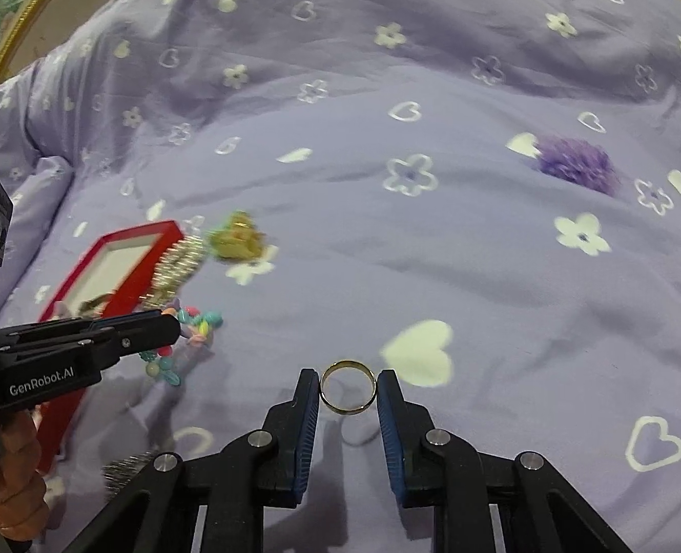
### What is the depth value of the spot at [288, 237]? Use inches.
around 9.8 inches

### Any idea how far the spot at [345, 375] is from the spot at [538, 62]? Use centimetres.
around 43.1 centimetres

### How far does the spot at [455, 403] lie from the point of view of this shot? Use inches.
around 5.2 inches

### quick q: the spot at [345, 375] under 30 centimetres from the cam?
yes

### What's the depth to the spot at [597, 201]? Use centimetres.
around 17.5 centimetres

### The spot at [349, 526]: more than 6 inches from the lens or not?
no

